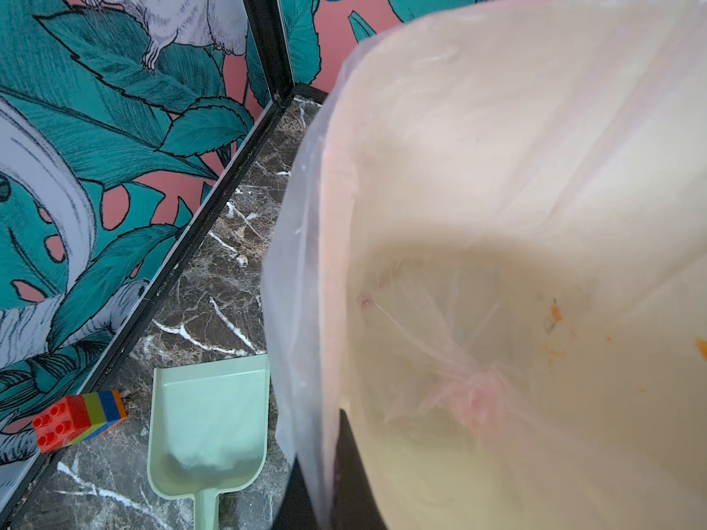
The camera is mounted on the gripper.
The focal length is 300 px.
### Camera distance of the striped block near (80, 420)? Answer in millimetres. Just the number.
257

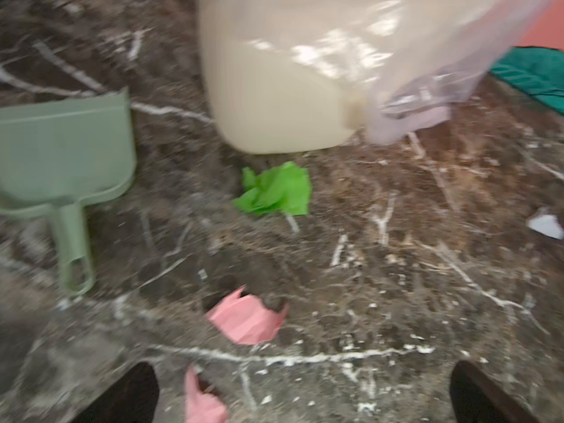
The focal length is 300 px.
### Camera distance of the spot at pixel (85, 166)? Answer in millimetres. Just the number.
304

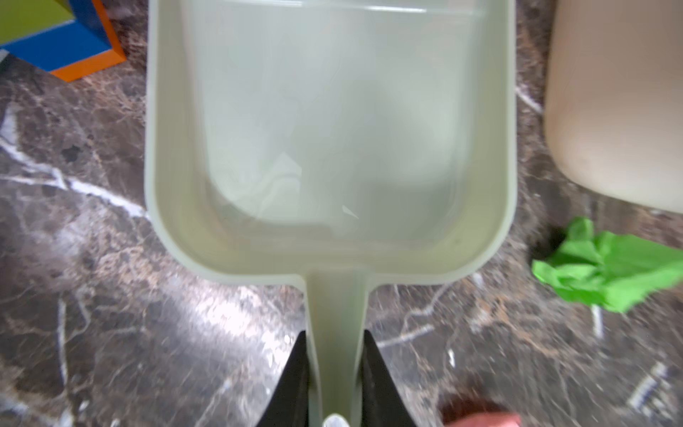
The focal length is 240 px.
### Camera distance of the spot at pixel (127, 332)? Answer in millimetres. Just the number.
131

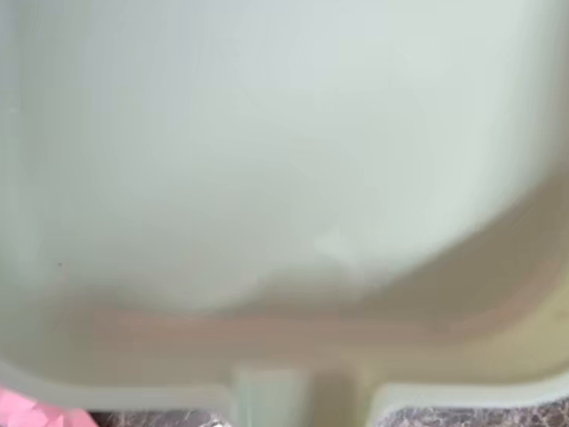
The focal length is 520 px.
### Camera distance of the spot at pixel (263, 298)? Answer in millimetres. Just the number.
100

